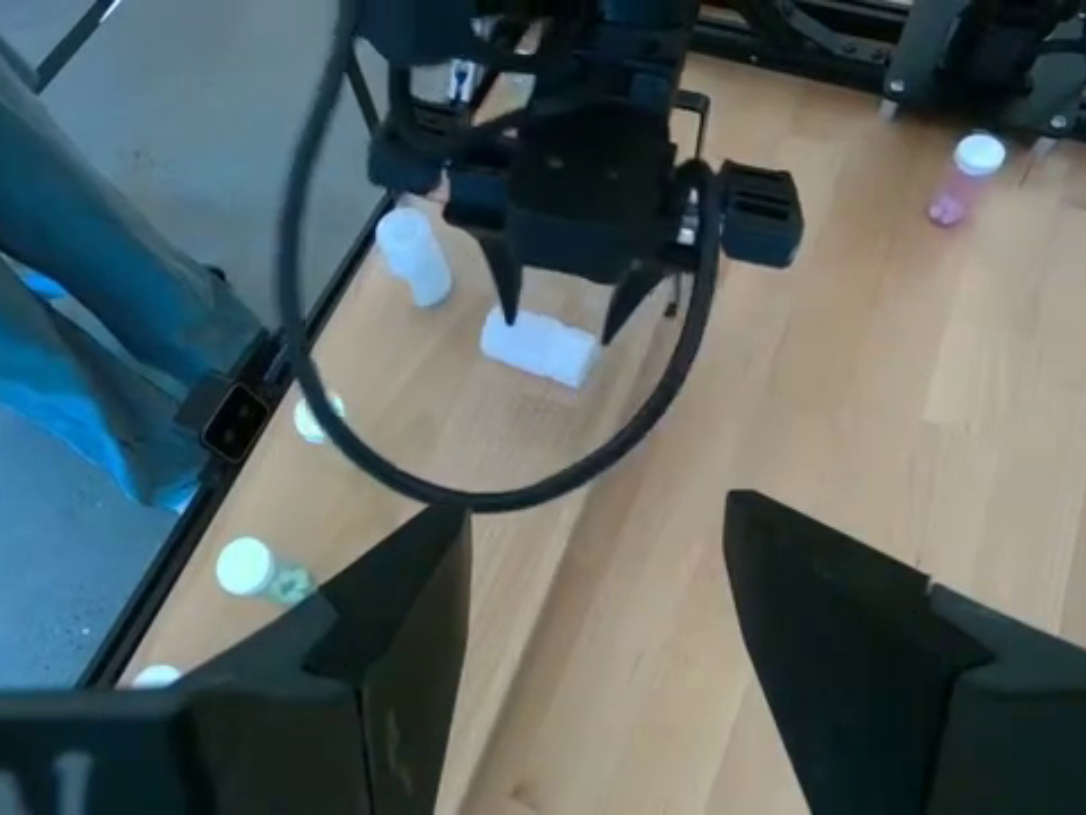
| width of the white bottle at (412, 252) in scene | 32 mm |
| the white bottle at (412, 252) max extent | 64 mm |
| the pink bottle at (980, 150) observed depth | 444 mm |
